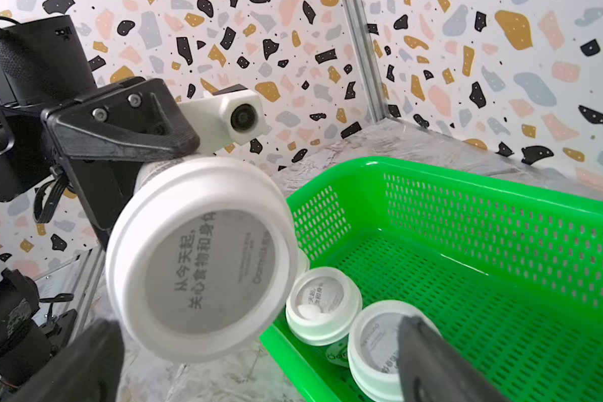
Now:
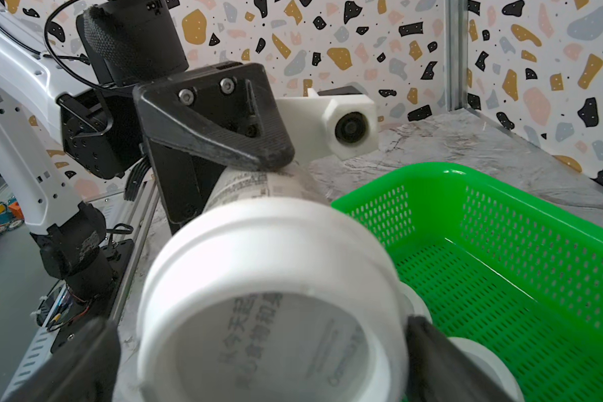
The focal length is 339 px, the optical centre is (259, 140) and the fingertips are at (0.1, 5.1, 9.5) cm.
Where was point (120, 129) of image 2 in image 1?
[28, 152]
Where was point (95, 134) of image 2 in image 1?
out of view
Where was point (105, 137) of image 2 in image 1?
[5, 156]
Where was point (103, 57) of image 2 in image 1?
[7, 76]
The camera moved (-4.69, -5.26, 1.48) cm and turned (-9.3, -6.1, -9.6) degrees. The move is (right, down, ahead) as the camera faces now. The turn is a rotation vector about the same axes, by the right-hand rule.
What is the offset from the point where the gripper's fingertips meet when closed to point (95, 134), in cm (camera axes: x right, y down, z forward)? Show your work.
In image 1: out of view, so can't triangulate
Depth ≈ 27.2 cm
Right of the camera = (x − centre x) × depth / focal length = (95 − 259) × 27.2 / 339 = -13.2 cm
Down from the camera = (y − centre y) × depth / focal length = (134 − 140) × 27.2 / 339 = -0.5 cm
From the fingertips = (right, down, depth) − fingertips = (-13.2, -0.5, 27.2) − (0.1, 5.1, 9.5) = (-13.3, -5.6, 17.7) cm
Would closing now pinch that exact spot? no
